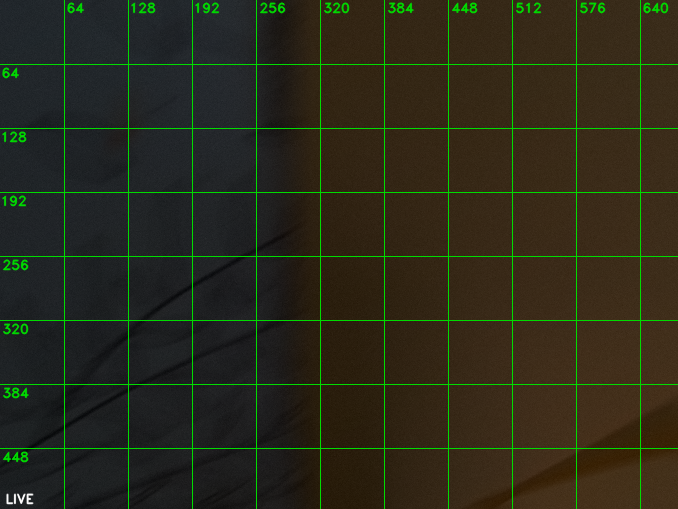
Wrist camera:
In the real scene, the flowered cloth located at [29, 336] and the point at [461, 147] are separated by 4.6 cm, point to point.
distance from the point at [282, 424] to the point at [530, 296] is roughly 3.5 cm
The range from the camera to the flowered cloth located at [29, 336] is 6.0 cm.
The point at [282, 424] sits 7.6 cm from the camera.
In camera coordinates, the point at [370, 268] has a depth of 7.5 cm.
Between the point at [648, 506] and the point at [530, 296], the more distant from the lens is the point at [648, 506].
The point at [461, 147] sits 7.6 cm from the camera.
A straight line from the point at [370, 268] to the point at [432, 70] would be 2.1 cm long.
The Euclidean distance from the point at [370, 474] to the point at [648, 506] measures 6.2 cm.
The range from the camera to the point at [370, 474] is 8.3 cm.
